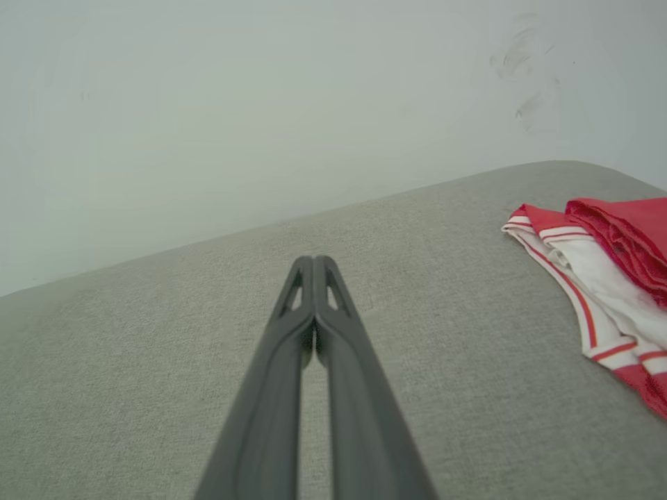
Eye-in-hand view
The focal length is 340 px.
For the garment seen at column 631, row 305 and point column 151, row 68, whose distance to the camera is larger? Point column 151, row 68.
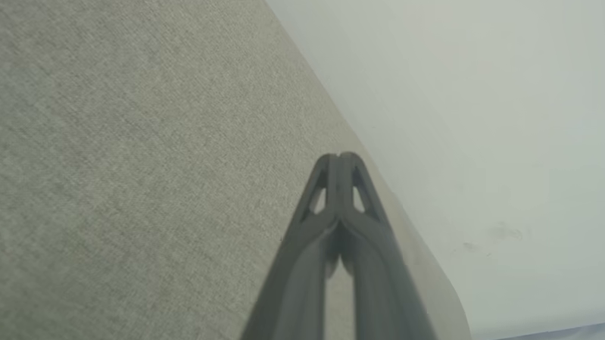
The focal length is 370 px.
For point column 67, row 40 and point column 124, row 15, whose distance to the camera is larger? Point column 124, row 15.
